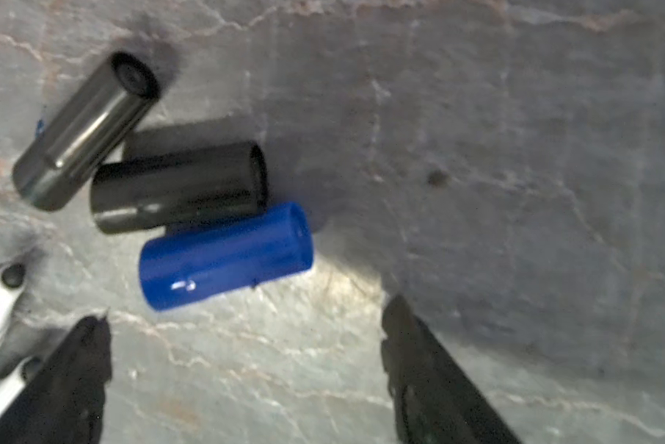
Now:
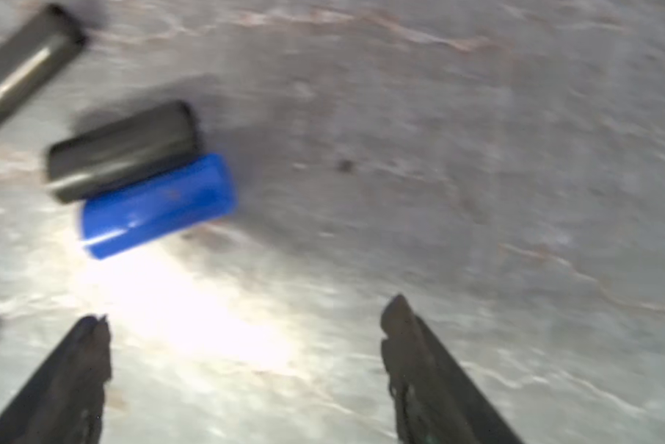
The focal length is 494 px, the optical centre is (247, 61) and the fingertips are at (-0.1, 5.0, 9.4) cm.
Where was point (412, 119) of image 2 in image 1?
[524, 120]
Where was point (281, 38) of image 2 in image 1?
[348, 28]
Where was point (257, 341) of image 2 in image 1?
[336, 366]
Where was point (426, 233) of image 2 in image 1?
[543, 257]
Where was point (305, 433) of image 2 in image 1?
out of view
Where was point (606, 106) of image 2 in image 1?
out of view
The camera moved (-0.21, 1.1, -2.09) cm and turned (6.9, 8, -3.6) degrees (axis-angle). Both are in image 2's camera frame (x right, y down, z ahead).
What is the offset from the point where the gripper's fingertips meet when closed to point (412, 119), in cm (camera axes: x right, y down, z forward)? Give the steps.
In image 1: (524, 120)
Lens distortion: small
Corrected for the turn = (524, 120) rotated by (-6.9, -8, 3.6) degrees = (439, 190)
Shift in y = 190 - 119 = 71 px
Pixels from centre = 190 - 61 = 129 px
Depth = (focal length * move down - pixels from centre * move ahead) / shift = (494 * 1.1 - 129 * (-2.09)) / 71 = (543.4 - (-269.61)) / 71 = 813.01 / 71 = 11.5 cm
Right of the camera = (x - centre x) * depth / focal length = (412 - 247) * 11.5 / 494 = 3.8 cm
Down from the camera = (y - centre y) * depth / focal length = (119 - 61) * 11.5 / 494 = 1.4 cm
Offset = (right, down, depth) - fingertips = (3.8, 1.4, 11.5) - (-0.1, 5.0, 9.4) = (3.9, -3.6, 2.1) cm
Between the fingers? no
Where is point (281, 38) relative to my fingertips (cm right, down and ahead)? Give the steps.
In image 1: (348, 28)
Lens distortion: small
Corrected for the turn = (348, 28) rotated by (-6.9, -8, 3.6) degrees = (278, 92)
Shift in y = 92 - 38 = 54 px
Pixels from centre = 92 - 61 = 31 px
Depth = (focal length * move down - pixels from centre * move ahead) / shift = (494 * 1.1 - 31 * (-2.09)) / 54 = (543.4 - (-64.79)) / 54 = 608.19 / 54 = 11.3 cm
Right of the camera = (x - centre x) * depth / focal length = (281 - 247) * 11.3 / 494 = 0.8 cm
Down from the camera = (y - centre y) * depth / focal length = (38 - 61) * 11.3 / 494 = -0.5 cm
Offset = (right, down, depth) - fingertips = (0.8, -0.5, 11.3) - (-0.1, 5.0, 9.4) = (0.9, -5.5, 1.9) cm
Between the fingers? no
